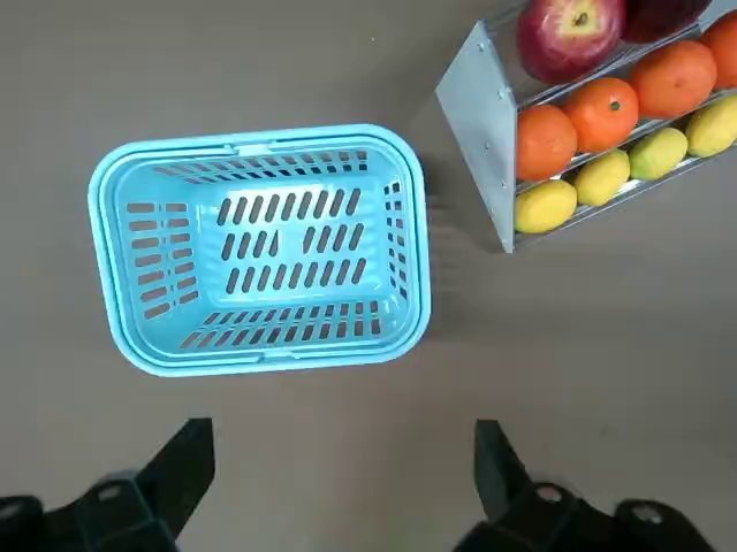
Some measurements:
<question>What's the depth of the point at <510, 349> in this frame (m)?</question>
<answer>0.631 metres</answer>
<question>How far does the point at <503, 99> lie from the point of view of this shot (m)?</question>
<answer>0.381 metres</answer>
<question>How far does the camera sit from the point at <331, 343> (m)?</question>
<answer>0.470 metres</answer>
<question>How far is the point at <341, 188> away from the point at <503, 99> (m)?</question>
<answer>0.269 metres</answer>
<question>What distance is the point at <484, 400> from the camera at (m)?</question>
<answer>0.642 metres</answer>
<question>Would you say the point at <19, 116> sits under 0.24 metres away from the camera? Answer yes or no.</question>
<answer>No</answer>
<question>the depth at the point at <177, 188> (m)?</question>
<answer>0.544 metres</answer>
